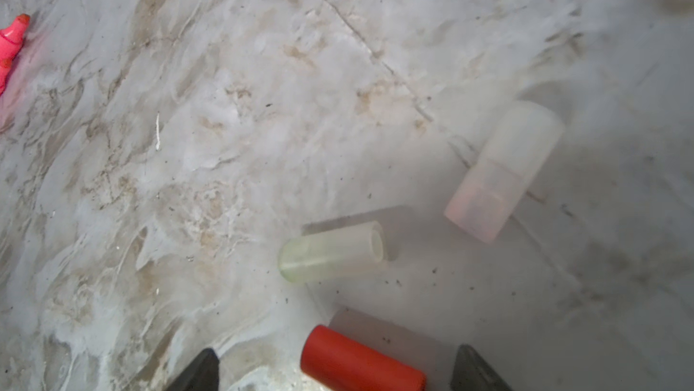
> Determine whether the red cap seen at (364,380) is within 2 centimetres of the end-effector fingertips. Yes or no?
yes
